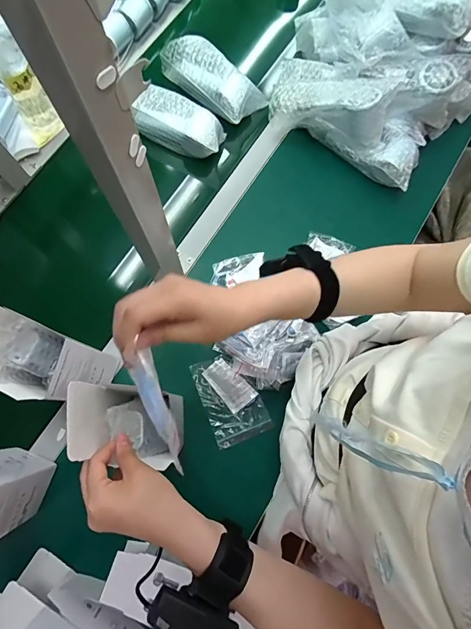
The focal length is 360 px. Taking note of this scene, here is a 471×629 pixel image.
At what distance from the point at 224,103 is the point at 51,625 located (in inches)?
31.06

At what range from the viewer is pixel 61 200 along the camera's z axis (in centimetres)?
73.3

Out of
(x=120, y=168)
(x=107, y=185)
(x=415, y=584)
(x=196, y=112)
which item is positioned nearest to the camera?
(x=415, y=584)

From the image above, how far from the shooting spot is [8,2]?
18.9cm

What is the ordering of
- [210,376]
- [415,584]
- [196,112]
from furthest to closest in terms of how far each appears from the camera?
[196,112] → [210,376] → [415,584]

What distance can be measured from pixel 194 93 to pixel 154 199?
0.427 metres

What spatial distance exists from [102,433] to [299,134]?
609mm

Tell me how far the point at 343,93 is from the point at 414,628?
0.646m

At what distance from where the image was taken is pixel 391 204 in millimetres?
677

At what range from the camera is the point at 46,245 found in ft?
2.509

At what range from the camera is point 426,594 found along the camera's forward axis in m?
0.200

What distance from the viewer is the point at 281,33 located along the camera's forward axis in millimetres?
769

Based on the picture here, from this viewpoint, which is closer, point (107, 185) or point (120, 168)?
point (120, 168)

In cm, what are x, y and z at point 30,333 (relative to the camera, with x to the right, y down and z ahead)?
(-23.5, 2.2, 40.1)

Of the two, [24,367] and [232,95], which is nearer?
[24,367]

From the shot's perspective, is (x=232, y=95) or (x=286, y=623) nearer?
(x=286, y=623)

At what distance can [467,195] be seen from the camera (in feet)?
3.088

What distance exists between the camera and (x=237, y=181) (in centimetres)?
74.1

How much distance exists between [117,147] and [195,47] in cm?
51.2

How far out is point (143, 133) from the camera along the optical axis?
2.139 ft

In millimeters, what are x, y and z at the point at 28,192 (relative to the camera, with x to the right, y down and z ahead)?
(-387, -228, 656)

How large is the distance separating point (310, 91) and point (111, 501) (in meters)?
0.645

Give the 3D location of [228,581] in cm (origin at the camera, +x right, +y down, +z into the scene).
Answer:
(-0.6, 22.4, 29.9)
